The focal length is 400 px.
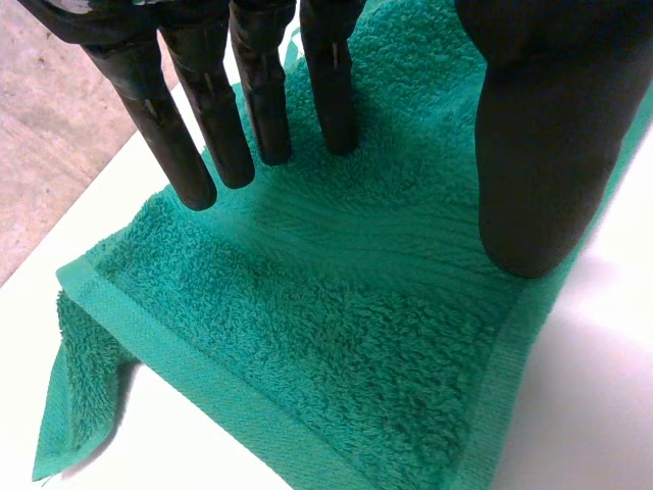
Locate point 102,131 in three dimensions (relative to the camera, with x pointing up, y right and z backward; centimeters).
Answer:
(18.8, -36.1, -63.7)

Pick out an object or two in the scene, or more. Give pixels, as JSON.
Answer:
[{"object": "towel", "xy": [327, 336]}]

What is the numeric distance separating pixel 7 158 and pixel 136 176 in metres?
0.24

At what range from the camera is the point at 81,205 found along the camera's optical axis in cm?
57.2

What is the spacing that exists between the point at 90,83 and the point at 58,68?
43 millimetres

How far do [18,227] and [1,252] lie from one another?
0.04 meters

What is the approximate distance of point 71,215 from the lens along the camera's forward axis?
0.57 m

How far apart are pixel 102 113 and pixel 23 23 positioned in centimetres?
14.2

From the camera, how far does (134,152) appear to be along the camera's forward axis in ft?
1.85

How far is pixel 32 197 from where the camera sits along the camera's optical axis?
0.58 meters

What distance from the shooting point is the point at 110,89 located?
63.8cm

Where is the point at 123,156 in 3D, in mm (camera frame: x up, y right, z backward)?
(138, -305, -597)

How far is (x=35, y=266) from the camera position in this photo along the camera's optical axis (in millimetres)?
512

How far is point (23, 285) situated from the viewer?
481mm

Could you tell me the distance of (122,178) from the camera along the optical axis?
0.51 meters
